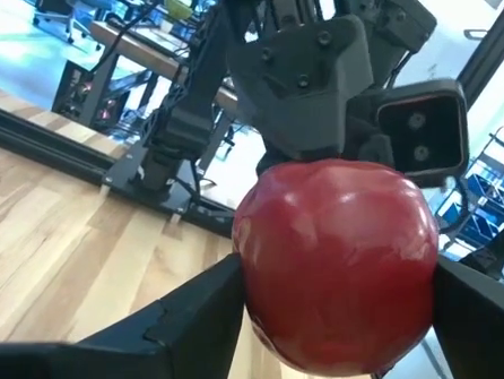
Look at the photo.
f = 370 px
Can you estimate how wide the dark red fruit at pixel [336, 231] actually is?
Options: 1.1 cm | 2.4 cm | 5.0 cm
-> 5.0 cm
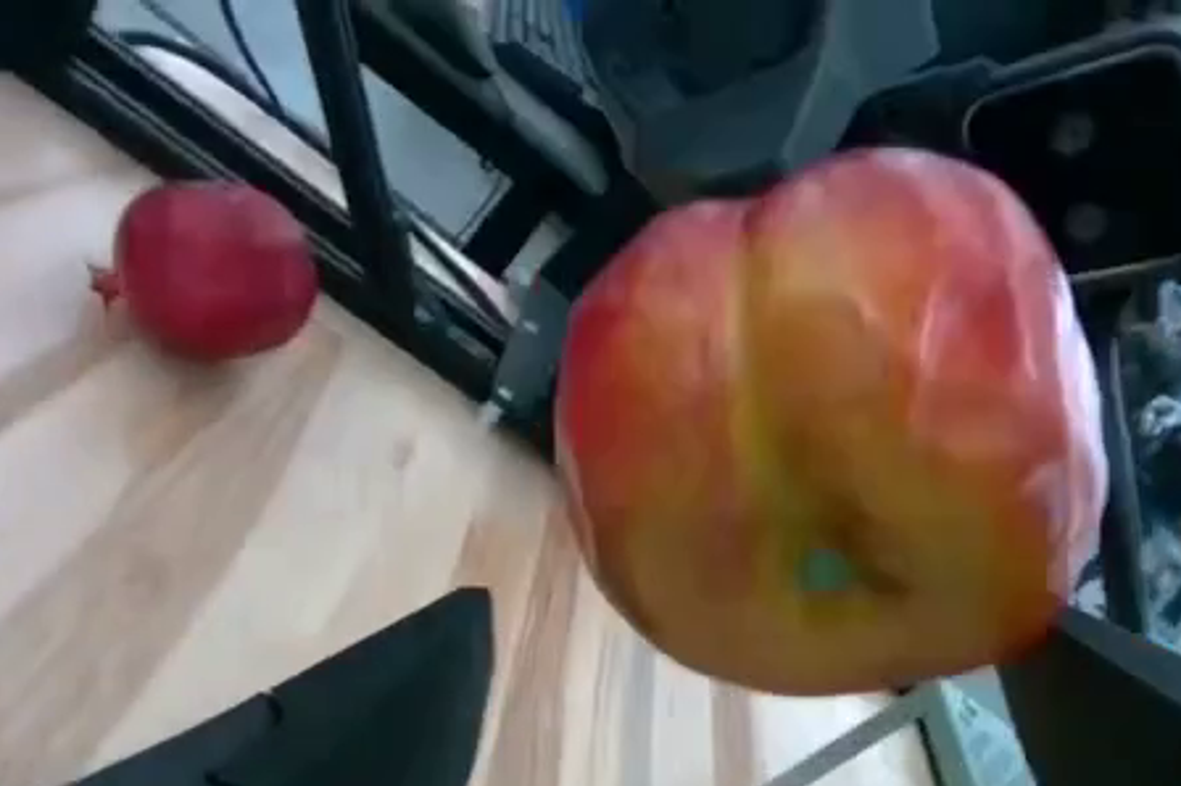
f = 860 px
Can you estimate how wide the red apple at pixel [834, 460] actually is?
Options: 5.6 cm | 3.6 cm | 8.6 cm
-> 5.6 cm
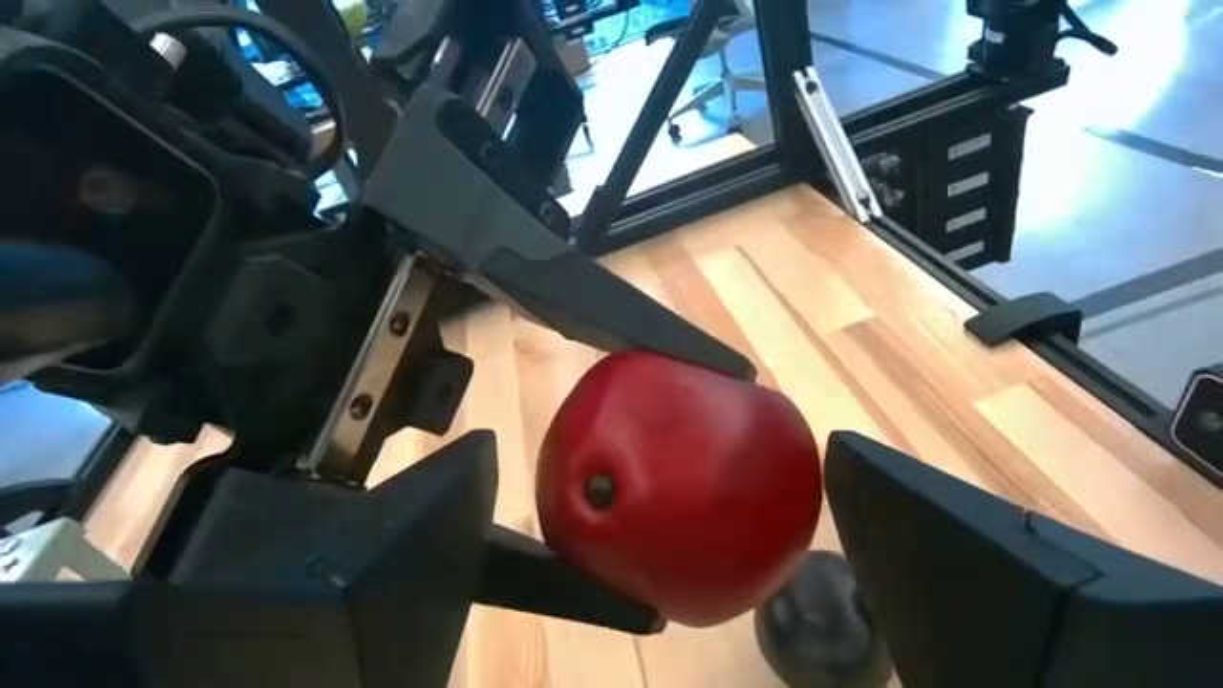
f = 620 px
Can you estimate how wide the red fruit at pixel [677, 478] actually is?
Options: 5.0 cm | 3.2 cm
-> 5.0 cm
